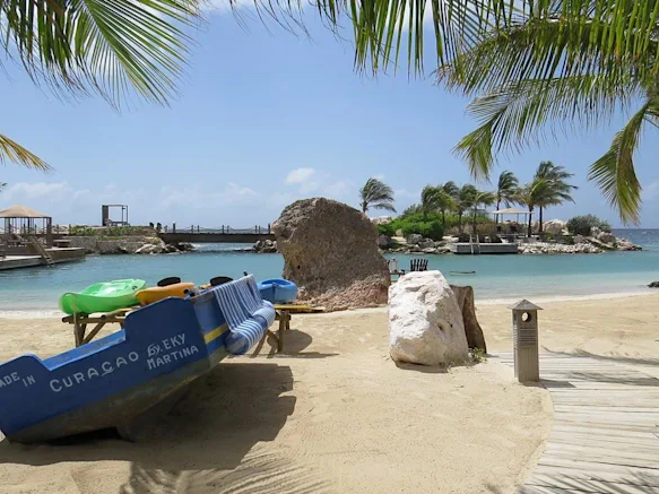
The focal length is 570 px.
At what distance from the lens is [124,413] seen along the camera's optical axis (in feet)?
12.7

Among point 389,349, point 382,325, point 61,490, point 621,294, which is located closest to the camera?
point 61,490

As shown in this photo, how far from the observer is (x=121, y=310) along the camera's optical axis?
6.81 meters

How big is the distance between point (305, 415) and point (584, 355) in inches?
157

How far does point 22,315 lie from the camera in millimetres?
12845

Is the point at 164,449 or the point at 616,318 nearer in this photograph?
the point at 164,449

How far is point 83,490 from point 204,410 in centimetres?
148

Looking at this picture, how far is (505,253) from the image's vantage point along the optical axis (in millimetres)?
52269

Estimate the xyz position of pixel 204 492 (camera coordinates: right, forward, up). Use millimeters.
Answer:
(-669, 3057, -1307)

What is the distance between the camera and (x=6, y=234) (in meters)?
45.1

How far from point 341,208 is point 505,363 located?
7176mm

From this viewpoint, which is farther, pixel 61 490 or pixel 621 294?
pixel 621 294

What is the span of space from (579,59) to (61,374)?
4.01 metres

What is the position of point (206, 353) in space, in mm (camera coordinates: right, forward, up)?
(-829, 3862, -716)

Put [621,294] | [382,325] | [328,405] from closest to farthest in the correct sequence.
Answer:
1. [328,405]
2. [382,325]
3. [621,294]

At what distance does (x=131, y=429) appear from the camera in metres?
3.93

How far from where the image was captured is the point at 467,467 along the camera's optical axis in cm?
332

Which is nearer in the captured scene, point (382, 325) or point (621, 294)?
point (382, 325)

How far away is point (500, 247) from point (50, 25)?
52.8 metres

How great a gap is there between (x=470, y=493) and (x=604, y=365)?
3.62 metres

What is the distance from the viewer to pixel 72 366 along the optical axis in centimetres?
383

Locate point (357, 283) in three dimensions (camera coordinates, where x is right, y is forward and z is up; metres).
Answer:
(0.59, 12.06, -0.76)

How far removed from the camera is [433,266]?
37.3m
